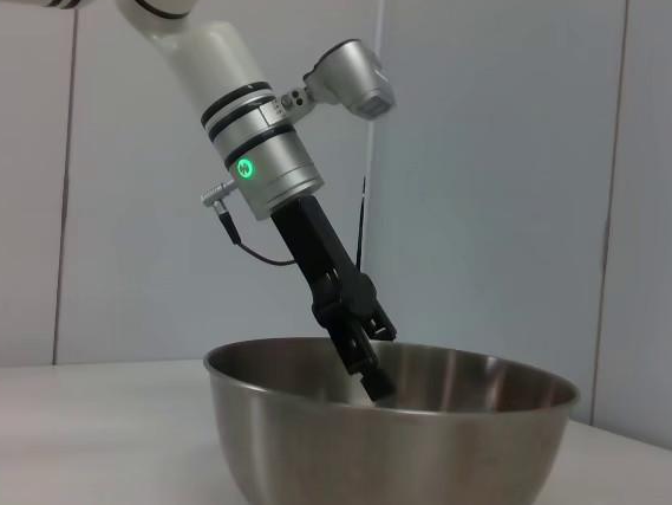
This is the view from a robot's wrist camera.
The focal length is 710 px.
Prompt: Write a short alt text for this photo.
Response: robot arm over a metal bowl

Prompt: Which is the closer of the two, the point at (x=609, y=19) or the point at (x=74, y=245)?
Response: point at (x=609, y=19)

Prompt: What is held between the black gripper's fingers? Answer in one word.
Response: nothing

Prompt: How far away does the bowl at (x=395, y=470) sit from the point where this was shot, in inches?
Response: 13.3

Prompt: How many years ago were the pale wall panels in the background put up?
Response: can't tell from the photo

